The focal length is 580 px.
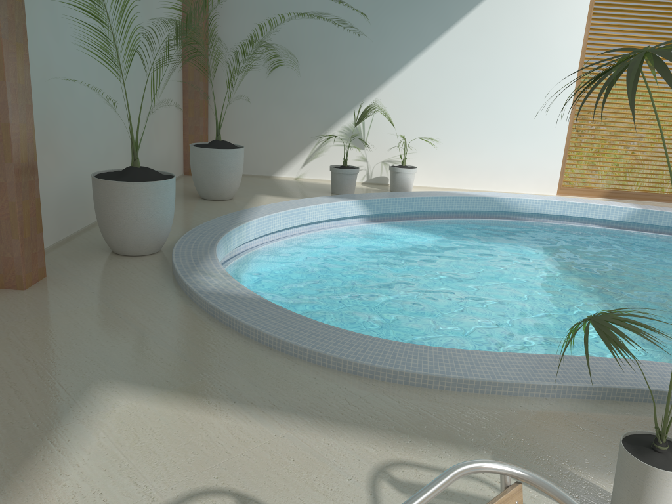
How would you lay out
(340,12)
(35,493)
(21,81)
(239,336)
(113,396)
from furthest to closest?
(340,12)
(21,81)
(239,336)
(113,396)
(35,493)

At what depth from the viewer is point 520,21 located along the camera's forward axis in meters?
8.32

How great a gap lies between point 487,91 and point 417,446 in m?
7.12

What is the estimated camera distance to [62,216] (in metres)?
5.03

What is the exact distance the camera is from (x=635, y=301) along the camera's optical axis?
5.32 meters

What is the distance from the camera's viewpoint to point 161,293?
4062 millimetres

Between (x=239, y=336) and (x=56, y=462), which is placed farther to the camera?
(x=239, y=336)

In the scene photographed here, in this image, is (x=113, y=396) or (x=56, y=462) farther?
(x=113, y=396)

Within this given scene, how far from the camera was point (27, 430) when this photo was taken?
8.05 feet

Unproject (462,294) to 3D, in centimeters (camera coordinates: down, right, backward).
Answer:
(38, 114, -520)

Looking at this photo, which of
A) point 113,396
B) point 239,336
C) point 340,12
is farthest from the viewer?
point 340,12

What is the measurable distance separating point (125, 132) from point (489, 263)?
13.7 feet

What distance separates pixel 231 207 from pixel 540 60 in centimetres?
504

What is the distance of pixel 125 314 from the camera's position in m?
3.67

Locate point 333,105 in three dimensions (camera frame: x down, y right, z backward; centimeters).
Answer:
(-218, -3, -871)

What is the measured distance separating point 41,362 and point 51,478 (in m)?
1.00

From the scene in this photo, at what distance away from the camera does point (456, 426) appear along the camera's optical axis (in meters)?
2.69

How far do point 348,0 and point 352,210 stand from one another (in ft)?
10.6

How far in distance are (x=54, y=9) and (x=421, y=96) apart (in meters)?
5.32

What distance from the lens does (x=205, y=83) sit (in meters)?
8.44

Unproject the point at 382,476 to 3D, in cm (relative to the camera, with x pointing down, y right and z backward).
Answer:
(89, 19, -231)

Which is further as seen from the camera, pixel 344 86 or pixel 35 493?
pixel 344 86

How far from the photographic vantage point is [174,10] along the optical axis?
774 cm
